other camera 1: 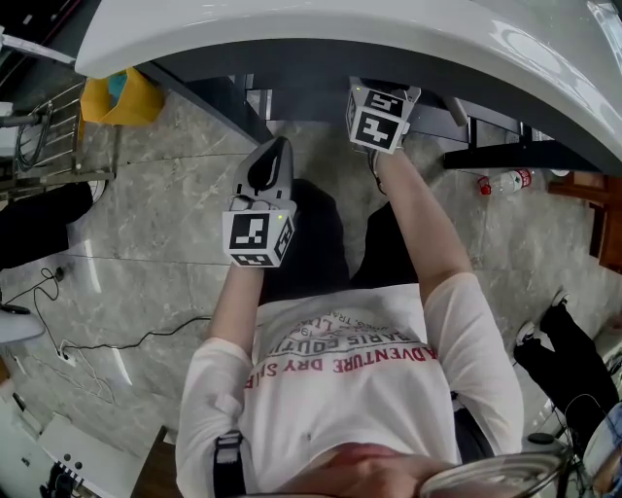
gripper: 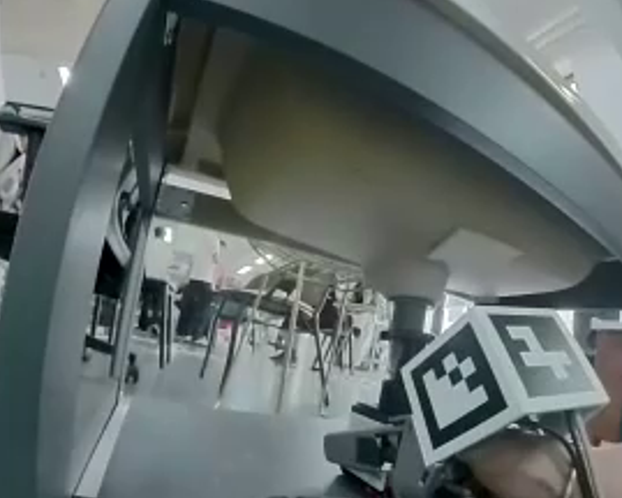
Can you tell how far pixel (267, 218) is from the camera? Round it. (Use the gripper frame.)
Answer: Approximately 37 centimeters.
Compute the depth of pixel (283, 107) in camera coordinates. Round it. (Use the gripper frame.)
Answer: Roughly 25 centimeters from the viewpoint.
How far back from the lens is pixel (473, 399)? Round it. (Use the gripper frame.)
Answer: Looks like 16 centimeters.
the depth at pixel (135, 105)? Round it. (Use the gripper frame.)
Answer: Roughly 16 centimeters from the viewpoint.
